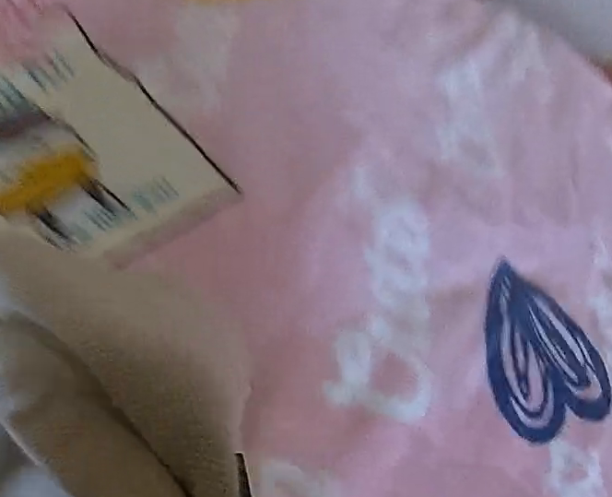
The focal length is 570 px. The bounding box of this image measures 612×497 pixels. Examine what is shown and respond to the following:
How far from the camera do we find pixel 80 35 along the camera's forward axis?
35.2cm

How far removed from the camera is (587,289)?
1.307 ft

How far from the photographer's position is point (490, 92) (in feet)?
1.605

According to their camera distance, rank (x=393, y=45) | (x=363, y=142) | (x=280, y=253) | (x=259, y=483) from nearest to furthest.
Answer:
1. (x=259, y=483)
2. (x=280, y=253)
3. (x=363, y=142)
4. (x=393, y=45)

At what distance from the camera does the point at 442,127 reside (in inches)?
16.96

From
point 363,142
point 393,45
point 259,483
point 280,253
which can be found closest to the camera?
point 259,483

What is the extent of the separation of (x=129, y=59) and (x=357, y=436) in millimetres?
275

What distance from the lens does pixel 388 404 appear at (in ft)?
0.938

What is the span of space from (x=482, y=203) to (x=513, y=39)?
28.8 cm

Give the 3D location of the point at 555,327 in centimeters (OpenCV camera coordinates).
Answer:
(17.5, 4.8, 36.3)

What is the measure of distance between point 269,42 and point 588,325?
0.312 metres

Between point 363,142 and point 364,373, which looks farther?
point 363,142

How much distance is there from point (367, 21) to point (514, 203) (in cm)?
20.4

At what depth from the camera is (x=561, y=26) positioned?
4.252 ft

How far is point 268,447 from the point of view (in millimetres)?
251

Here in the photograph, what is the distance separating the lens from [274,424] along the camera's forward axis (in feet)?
0.847

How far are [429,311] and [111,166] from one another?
200 millimetres

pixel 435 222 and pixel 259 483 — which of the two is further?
pixel 435 222

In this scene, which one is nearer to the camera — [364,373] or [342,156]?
[364,373]

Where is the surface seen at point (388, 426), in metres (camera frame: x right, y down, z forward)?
(0.044, 0.089, 0.279)

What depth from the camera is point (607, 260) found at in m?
0.427

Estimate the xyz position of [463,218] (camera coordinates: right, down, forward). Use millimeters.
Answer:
(109, -22, 383)

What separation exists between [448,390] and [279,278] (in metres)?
0.113
